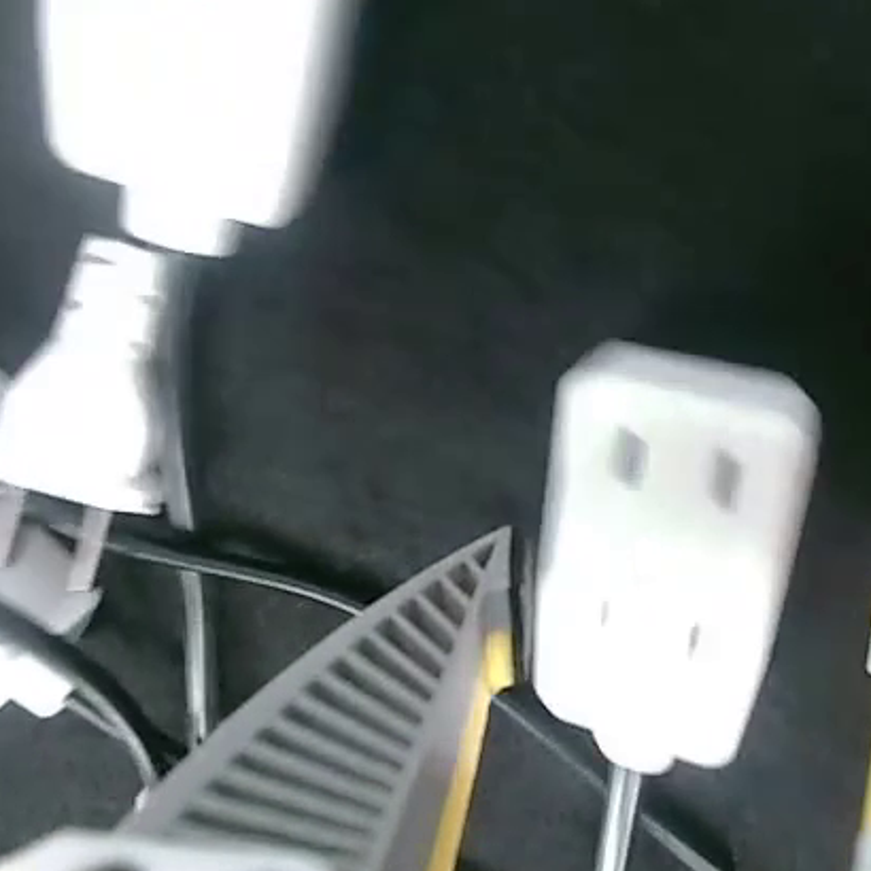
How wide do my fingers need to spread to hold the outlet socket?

Roughly 3.3 centimeters.

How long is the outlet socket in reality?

Roughly 6.0 centimeters.

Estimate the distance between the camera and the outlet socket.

Roughly 12.7 centimeters.

